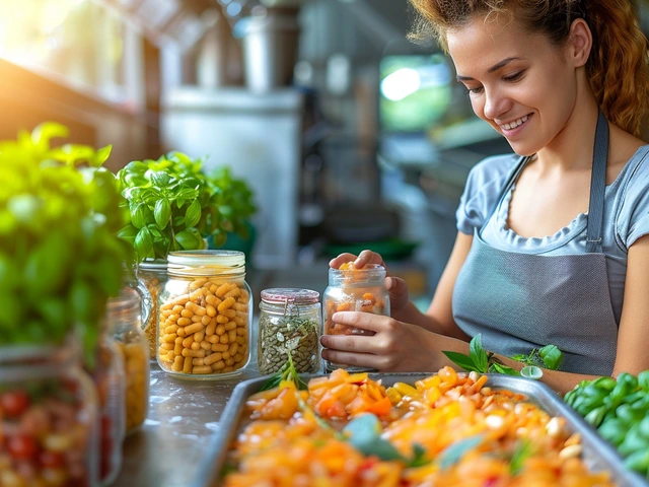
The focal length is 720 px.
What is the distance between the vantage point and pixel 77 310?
0.61m

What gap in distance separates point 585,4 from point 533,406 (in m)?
0.96

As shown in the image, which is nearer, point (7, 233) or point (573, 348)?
point (7, 233)

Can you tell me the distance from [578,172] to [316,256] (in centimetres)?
259

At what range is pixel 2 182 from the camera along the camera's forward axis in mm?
641

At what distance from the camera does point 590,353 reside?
56.2 inches

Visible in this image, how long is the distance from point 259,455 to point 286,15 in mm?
3922

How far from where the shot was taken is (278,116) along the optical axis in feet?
13.9

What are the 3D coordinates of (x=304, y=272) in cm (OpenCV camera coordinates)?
(-9, 13, 318)

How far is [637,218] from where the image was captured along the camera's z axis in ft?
4.48

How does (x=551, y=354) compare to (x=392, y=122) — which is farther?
(x=392, y=122)

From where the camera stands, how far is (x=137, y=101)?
5.10 meters

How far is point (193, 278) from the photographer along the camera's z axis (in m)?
1.16

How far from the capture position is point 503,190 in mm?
1750

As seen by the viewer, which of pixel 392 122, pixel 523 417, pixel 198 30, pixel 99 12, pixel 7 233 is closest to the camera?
pixel 7 233

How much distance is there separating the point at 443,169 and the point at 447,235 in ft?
3.02

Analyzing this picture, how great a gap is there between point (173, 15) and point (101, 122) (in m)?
1.35

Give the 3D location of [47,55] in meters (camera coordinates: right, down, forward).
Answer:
(-1.26, -0.85, 3.26)

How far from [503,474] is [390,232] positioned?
3.29 meters

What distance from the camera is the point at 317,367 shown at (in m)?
1.18

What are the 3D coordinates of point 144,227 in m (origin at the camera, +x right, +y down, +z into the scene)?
(-0.31, -0.03, 1.25)

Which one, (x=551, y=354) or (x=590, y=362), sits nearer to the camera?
(x=551, y=354)

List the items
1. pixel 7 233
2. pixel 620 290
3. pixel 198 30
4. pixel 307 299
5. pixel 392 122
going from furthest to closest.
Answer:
pixel 392 122, pixel 198 30, pixel 620 290, pixel 307 299, pixel 7 233
